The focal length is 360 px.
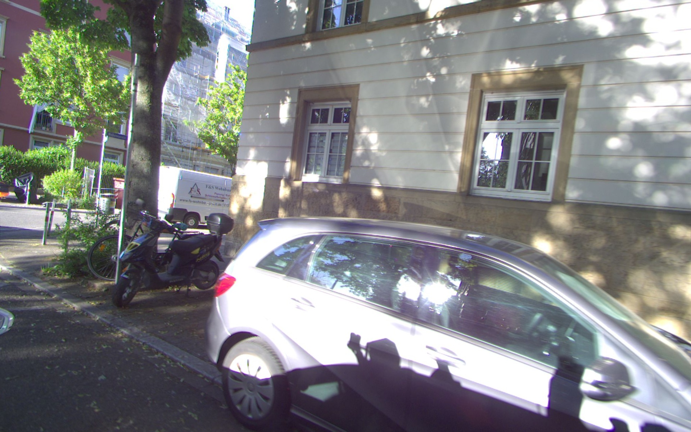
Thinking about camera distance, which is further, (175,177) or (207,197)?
(207,197)

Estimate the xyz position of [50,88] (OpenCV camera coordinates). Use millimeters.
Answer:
(-14003, -6228, 16798)

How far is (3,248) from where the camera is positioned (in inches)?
273

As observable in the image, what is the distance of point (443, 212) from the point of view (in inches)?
243

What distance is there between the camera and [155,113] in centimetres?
607

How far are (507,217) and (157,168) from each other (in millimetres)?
5936

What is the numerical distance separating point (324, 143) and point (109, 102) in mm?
18033

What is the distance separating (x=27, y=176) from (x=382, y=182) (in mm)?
19632

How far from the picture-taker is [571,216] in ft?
17.1

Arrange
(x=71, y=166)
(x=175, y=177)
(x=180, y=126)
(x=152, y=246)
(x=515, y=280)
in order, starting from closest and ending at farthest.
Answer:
(x=515, y=280), (x=152, y=246), (x=175, y=177), (x=71, y=166), (x=180, y=126)

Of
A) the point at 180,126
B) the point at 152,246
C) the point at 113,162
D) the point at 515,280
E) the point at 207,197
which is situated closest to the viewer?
the point at 515,280

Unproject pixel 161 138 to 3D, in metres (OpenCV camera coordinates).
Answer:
(-3.29, -1.49, 6.29)

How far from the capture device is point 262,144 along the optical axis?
335 inches

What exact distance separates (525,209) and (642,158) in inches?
62.5

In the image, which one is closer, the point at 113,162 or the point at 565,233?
the point at 565,233

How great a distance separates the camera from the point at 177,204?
48.4 ft

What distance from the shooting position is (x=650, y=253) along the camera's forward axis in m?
4.72

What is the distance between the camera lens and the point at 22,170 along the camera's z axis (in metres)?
20.4

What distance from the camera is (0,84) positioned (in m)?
22.4

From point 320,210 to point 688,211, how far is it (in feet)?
19.0

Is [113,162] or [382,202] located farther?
[113,162]

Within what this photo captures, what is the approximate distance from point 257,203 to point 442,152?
447 cm

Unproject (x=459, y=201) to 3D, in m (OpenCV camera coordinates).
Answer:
(1.91, -0.40, 6.03)
